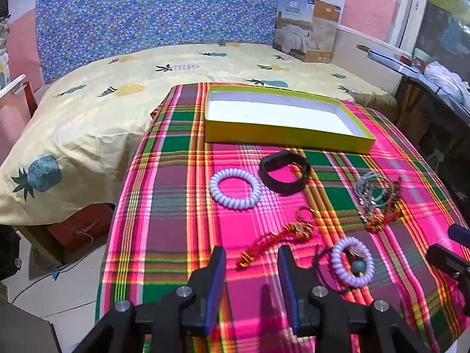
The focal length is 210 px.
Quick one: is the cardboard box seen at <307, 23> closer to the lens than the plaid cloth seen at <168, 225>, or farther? farther
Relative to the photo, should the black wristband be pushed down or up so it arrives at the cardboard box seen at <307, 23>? up
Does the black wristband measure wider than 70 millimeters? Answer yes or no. no
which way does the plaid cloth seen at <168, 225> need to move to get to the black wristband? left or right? right
